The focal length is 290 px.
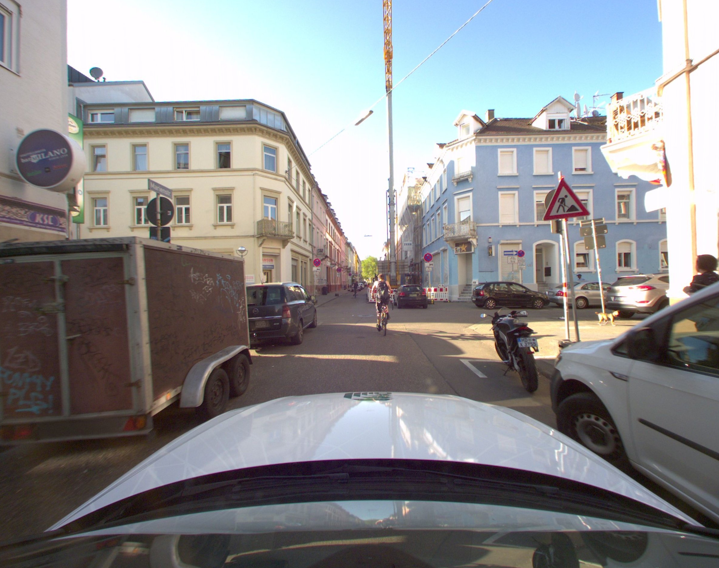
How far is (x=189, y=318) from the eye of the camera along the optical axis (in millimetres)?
3332

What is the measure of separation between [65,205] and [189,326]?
197 inches

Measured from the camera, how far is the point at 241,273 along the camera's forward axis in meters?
4.93

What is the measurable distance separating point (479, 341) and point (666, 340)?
5.88 meters

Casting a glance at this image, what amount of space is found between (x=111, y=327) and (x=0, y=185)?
4.73 m

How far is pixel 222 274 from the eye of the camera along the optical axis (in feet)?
14.1

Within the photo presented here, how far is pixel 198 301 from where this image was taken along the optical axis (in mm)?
3542

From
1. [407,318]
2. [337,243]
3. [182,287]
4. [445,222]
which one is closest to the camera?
[182,287]

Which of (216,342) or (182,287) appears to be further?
(216,342)

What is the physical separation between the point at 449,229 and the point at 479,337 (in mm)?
12976

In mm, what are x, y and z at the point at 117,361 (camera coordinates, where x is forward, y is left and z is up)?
(2630, 2136, -678)

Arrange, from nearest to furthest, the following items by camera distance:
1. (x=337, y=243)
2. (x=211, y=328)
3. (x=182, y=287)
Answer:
(x=182, y=287)
(x=211, y=328)
(x=337, y=243)

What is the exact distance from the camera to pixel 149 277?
9.09ft

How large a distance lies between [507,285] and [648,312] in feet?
48.0

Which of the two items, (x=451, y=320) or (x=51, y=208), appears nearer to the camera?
(x=51, y=208)

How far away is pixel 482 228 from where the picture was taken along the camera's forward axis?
19175 millimetres

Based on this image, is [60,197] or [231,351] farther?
[60,197]

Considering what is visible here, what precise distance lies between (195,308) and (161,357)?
779 millimetres

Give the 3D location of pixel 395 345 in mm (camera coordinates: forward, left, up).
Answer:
(7131, -902, -1469)

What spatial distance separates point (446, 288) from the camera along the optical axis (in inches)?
805

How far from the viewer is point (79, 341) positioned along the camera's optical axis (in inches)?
103

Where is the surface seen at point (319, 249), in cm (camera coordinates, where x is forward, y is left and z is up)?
(3385, 457, 392)

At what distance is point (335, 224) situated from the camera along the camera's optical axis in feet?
165
